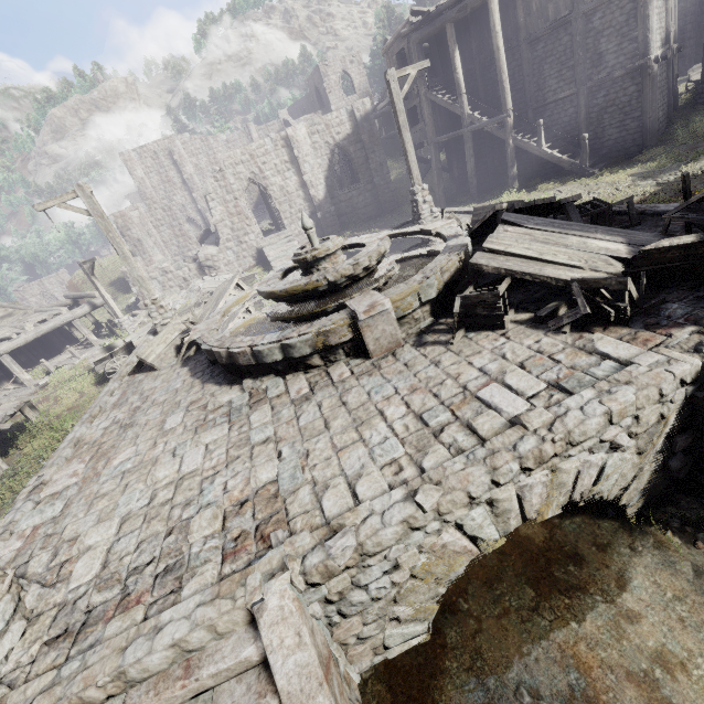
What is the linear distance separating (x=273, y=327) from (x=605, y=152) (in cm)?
2005

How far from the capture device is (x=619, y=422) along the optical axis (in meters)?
3.16

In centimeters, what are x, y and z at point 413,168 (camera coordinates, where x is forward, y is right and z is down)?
(1245, 216, -648)

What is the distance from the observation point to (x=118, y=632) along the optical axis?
9.46ft

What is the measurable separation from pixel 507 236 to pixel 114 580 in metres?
6.48

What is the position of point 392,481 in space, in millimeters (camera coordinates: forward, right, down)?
(3322, 378, 1220)

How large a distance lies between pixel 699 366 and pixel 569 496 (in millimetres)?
1639

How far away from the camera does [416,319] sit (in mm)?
5774

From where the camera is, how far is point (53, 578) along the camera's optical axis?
3.75 meters

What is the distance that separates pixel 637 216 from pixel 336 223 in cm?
2256

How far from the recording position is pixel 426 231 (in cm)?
827

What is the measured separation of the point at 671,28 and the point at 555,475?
24.7 m

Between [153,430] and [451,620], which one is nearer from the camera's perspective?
[451,620]

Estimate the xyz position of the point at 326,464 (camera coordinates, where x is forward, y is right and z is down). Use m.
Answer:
(3.83, -0.28, 1.22)

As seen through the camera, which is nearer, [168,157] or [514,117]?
[514,117]

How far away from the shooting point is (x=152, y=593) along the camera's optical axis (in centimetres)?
317

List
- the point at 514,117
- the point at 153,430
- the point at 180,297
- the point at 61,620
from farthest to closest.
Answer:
the point at 180,297 > the point at 514,117 > the point at 153,430 > the point at 61,620

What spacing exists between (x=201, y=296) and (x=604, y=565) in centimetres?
2319

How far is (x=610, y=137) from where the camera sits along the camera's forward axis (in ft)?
56.1

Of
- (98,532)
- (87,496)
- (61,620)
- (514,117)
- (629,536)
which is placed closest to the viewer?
(61,620)

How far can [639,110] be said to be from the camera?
627 inches

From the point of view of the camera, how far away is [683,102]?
1905 cm

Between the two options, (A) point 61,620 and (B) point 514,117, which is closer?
(A) point 61,620
